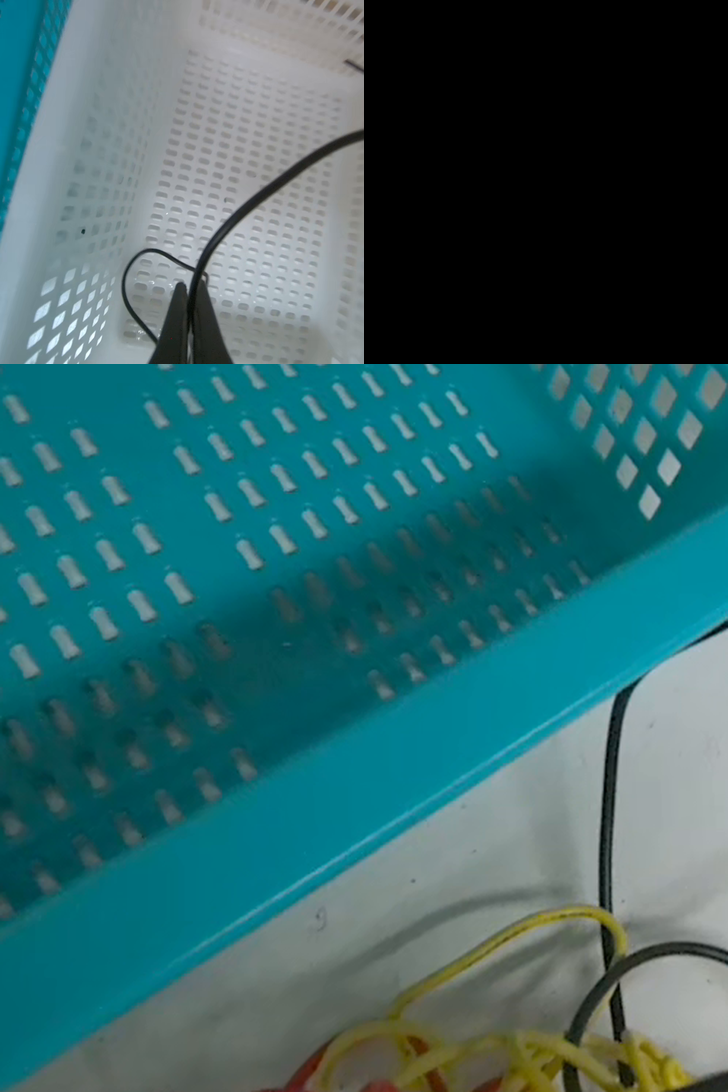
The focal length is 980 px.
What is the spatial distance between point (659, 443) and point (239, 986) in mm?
158

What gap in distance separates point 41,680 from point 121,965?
13.9cm

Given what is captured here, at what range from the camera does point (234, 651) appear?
0.27m

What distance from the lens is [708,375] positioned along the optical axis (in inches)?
8.79

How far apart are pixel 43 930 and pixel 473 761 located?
5.5 centimetres

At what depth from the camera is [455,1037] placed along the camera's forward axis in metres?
0.23

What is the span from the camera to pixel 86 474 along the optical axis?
286 millimetres

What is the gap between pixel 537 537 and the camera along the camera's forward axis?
0.911 ft

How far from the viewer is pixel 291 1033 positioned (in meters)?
0.24

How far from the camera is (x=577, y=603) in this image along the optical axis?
0.15 m

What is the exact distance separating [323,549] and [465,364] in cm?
7.1

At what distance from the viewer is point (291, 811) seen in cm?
14.4

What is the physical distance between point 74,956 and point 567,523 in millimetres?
185

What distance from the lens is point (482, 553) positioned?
0.28 metres

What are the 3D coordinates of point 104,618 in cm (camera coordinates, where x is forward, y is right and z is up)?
(27.2, -5.6, 2.5)

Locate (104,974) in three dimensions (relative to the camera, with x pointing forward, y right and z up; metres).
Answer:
(0.138, -0.028, -0.028)

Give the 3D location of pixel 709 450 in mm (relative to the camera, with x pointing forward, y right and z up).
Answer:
(231, 84, 65)
